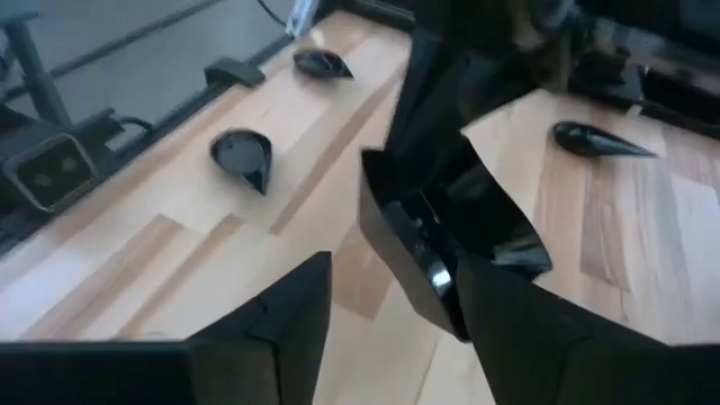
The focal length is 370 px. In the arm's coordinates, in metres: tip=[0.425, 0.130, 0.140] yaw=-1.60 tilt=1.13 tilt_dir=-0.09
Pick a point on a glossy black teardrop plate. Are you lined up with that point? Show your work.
Glossy black teardrop plate: pixel (241, 150)
Where the gripper would land if it went straight down: (350, 403)
Offset right in the image ≈ -0.098 m
Offset up in the image ≈ 0.183 m
Image right, in the arm's axes = (cos(yaw), sin(yaw)) = (cos(-1.60), sin(-1.60)) = (-0.029, -1.000)
Image up, in the arm's axes = (-sin(yaw), cos(yaw)) = (1.000, -0.029)
Move = offset right · image right + offset up · image up = -0.098 · (-0.029, -1.000) + 0.183 · (1.000, -0.029) = (0.186, 0.093) m
New position = tip + move = (0.425, 0.130) + (0.186, 0.093) = (0.611, 0.223) m
Distance to move = √(0.186² + 0.093²) = 0.208 m
Lined up (within 0.02 m)? 0.208 ≥ 0.02, so no
